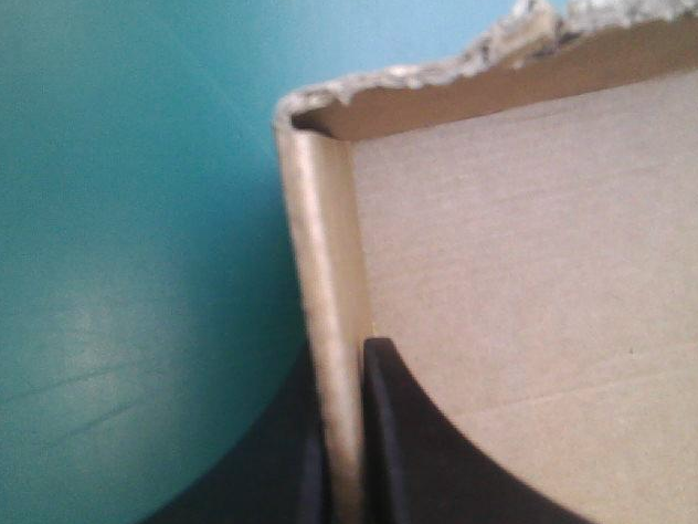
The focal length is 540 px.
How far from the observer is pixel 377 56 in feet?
0.576

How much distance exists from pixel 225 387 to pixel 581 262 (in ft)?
0.397

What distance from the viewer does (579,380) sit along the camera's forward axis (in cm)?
17.4

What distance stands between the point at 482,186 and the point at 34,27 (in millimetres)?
149

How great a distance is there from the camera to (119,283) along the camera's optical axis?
0.593ft

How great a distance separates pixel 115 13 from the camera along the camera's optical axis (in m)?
0.172

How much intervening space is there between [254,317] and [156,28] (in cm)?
9.9

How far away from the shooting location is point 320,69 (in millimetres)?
175

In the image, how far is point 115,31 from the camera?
0.172 m

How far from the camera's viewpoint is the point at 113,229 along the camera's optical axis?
0.179 meters

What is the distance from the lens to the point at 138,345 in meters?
0.183

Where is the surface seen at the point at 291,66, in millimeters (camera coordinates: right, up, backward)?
(-19, 63, -175)

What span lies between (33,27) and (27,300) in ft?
0.289

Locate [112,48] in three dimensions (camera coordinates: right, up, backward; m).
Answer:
(-0.076, 0.069, -0.173)

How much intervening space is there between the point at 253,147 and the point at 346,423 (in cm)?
11.2

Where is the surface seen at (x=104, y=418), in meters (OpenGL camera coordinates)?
(-0.081, -0.052, -0.186)

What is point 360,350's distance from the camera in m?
0.110

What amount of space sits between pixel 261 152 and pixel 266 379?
0.076m
